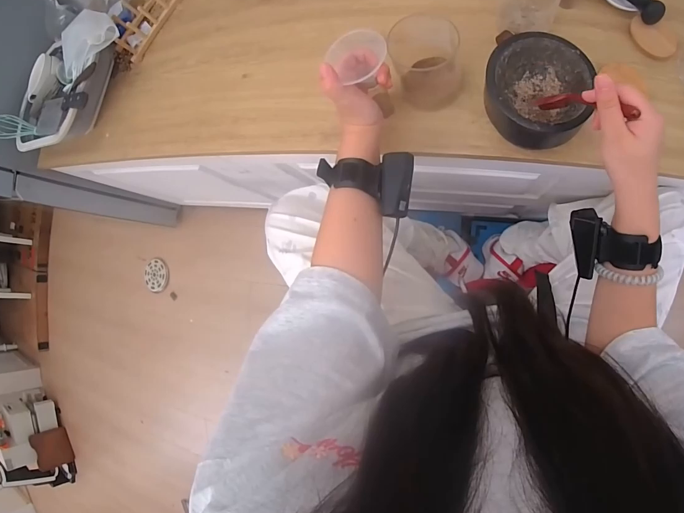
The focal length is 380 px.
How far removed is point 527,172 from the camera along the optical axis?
22.37 inches

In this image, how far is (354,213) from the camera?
1.330 ft

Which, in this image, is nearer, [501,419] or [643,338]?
[501,419]

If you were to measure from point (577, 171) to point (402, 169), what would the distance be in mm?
344

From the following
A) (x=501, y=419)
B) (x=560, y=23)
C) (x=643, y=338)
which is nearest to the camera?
(x=501, y=419)

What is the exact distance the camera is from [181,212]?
5.044 ft

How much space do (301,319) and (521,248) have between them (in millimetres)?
559

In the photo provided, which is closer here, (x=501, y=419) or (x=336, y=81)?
(x=501, y=419)

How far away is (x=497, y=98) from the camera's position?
372 mm

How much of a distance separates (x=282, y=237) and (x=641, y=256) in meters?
0.494

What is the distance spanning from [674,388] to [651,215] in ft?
0.523

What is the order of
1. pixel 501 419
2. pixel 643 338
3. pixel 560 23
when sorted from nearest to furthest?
1. pixel 501 419
2. pixel 643 338
3. pixel 560 23

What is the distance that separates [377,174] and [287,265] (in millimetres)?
243

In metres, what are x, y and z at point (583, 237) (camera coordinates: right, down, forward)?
(0.232, -0.017, 0.317)

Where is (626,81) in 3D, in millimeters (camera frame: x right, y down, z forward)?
(390, -251, 387)

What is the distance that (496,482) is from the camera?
20.1 centimetres

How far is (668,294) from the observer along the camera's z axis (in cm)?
40.3

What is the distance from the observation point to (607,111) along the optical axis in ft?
0.813

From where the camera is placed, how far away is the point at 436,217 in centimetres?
101.7

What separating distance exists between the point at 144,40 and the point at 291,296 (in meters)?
0.705

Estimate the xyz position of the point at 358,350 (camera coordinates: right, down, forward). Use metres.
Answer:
(0.013, 0.083, 0.337)

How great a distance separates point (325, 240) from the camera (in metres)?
0.403
